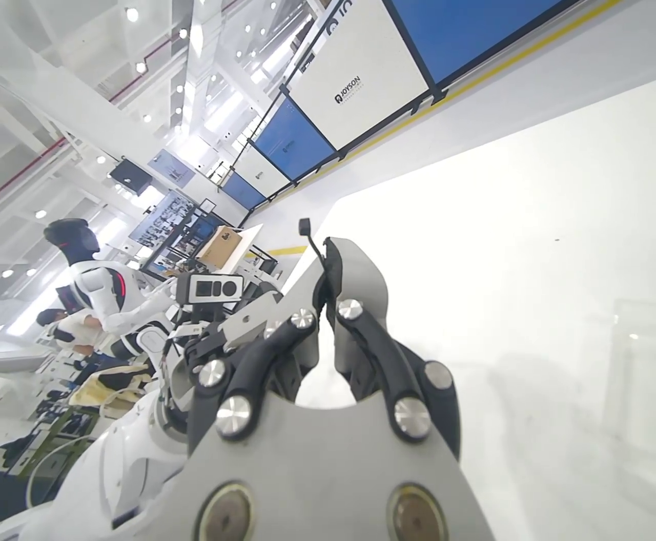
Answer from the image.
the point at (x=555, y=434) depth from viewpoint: 6.8 inches.
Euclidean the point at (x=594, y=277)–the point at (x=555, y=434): 5.5 inches.
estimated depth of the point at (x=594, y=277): 8.2 inches.
